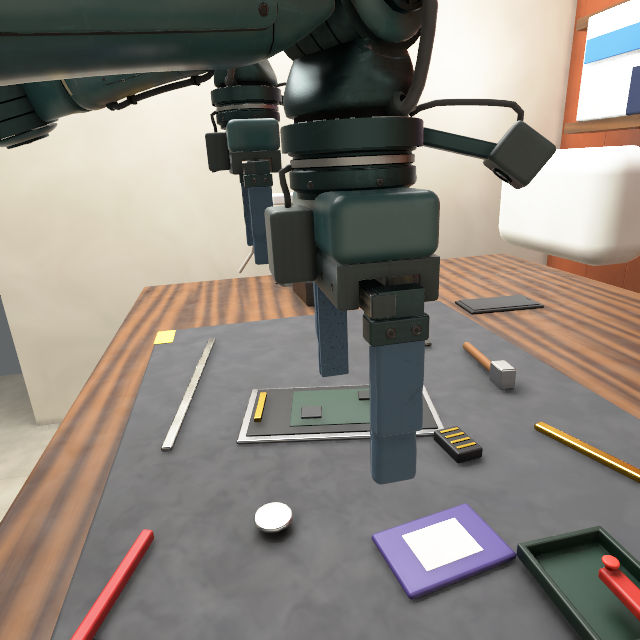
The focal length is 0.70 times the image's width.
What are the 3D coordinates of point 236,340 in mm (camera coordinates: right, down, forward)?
(-178, 44, 973)

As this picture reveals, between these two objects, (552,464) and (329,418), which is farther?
(329,418)

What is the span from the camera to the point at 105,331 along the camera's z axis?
2089 mm

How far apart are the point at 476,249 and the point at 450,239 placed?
0.529 feet

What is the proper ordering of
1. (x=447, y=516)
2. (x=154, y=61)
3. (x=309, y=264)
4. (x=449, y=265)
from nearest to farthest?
(x=154, y=61)
(x=309, y=264)
(x=447, y=516)
(x=449, y=265)

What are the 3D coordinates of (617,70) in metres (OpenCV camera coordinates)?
(1.041, -0.873, 1.596)

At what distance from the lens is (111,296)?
6.716ft

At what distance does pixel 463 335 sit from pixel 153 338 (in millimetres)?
686

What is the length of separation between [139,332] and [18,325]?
1276 mm

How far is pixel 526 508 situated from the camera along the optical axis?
0.474 metres

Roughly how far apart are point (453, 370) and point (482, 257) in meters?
1.051

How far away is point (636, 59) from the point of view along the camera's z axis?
1.522 meters

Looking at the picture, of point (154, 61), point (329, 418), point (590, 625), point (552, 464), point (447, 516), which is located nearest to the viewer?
point (154, 61)

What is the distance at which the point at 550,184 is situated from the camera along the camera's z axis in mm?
1544

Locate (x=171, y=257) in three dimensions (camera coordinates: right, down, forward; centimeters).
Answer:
(-66.7, -28.1, 204.9)

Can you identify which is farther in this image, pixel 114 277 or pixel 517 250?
pixel 517 250

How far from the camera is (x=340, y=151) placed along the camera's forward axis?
0.200 metres

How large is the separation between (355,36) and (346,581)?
1.335 ft

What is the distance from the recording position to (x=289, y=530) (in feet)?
1.510

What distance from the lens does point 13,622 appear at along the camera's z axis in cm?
39.3

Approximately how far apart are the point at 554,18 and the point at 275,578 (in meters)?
2.569

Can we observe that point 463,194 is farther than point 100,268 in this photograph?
Yes

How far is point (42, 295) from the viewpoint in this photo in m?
1.985
